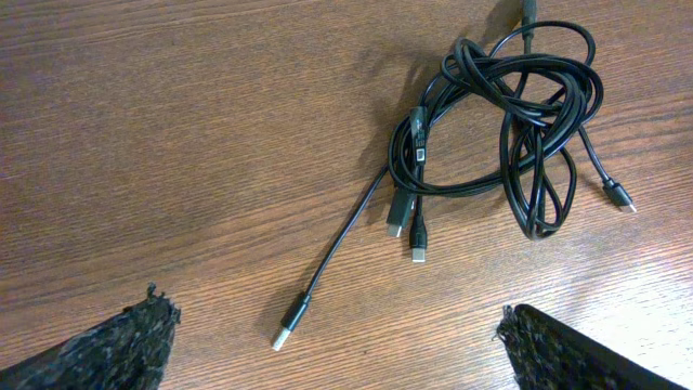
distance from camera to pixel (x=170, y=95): 0.233 metres.
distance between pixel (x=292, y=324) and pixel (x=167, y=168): 0.126 metres.
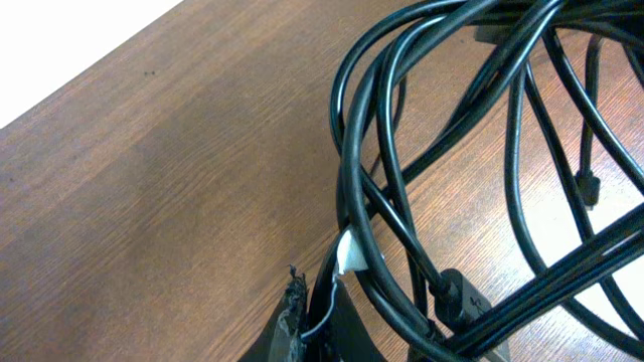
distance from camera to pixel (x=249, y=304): 0.307 metres.
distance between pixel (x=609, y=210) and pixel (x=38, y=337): 0.562 metres.
